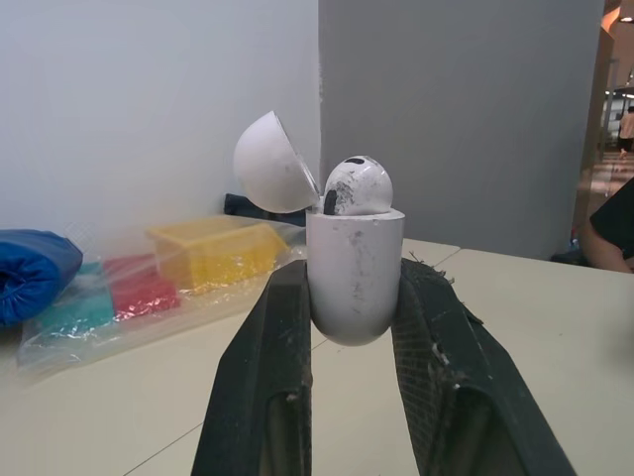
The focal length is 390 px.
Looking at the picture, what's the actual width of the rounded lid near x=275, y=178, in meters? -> ~0.014 meters.
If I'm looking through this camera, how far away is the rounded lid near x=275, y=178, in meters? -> ~0.079 meters.
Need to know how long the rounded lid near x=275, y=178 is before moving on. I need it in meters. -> ~0.020 meters.
